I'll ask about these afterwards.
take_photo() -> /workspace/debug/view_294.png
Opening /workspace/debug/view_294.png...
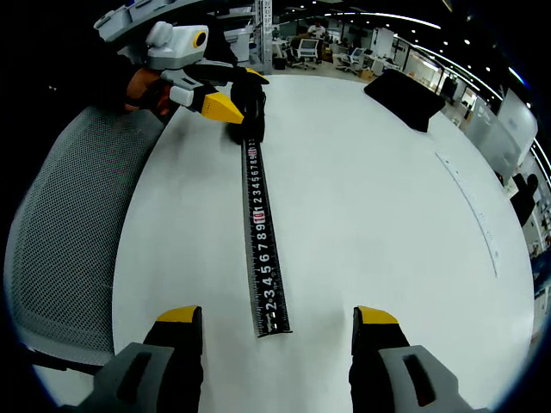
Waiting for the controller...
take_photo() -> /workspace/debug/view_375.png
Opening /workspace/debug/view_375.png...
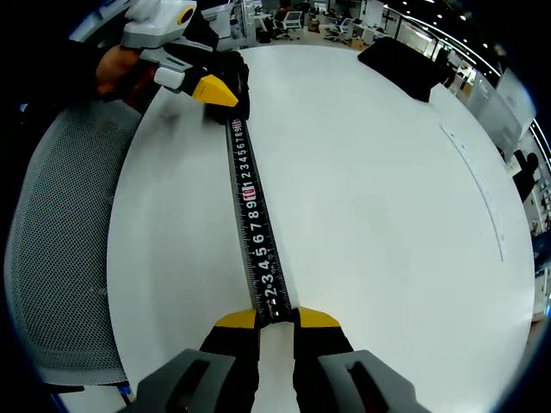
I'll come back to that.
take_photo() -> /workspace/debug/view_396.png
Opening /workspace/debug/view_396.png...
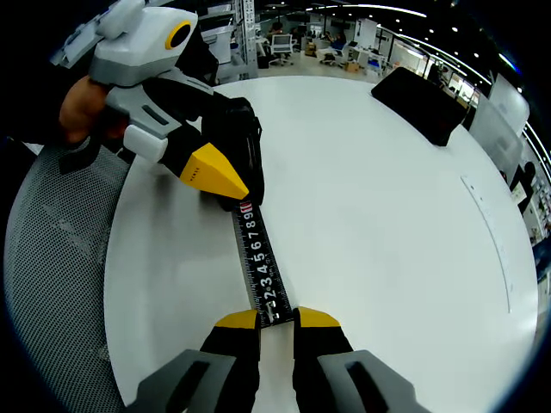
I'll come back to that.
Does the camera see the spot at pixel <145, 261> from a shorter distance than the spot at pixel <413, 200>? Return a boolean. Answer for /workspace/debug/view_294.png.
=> True
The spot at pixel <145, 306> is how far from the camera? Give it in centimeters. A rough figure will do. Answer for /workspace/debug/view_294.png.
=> It's roughly 13 cm from the lens.
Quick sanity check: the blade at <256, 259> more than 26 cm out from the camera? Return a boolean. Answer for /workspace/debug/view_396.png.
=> False
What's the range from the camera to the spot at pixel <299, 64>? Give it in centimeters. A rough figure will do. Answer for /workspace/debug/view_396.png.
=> Estimated at 277 cm.
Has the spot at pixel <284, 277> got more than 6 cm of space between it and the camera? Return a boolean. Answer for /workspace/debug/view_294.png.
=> True
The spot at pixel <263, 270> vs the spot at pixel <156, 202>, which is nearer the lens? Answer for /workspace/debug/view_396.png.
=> The nearer one is the spot at pixel <263, 270>.
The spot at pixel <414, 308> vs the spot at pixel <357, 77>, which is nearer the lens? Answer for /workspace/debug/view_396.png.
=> The closer one is the spot at pixel <414, 308>.
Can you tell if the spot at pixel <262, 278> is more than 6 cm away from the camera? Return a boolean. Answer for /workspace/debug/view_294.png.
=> True
